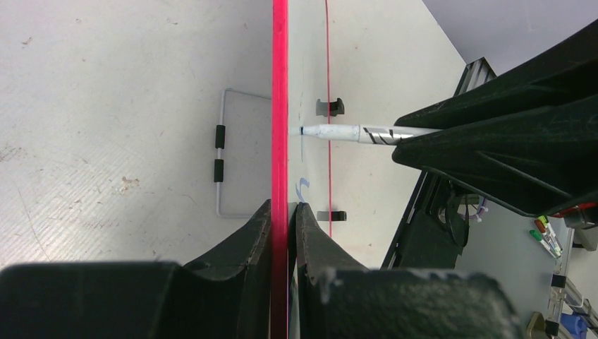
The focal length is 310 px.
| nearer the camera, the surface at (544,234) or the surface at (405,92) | The surface at (405,92) |
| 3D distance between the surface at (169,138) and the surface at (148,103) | 4.1 centimetres |
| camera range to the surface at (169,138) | 32.6 centimetres |
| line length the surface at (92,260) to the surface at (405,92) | 51.0 centimetres |
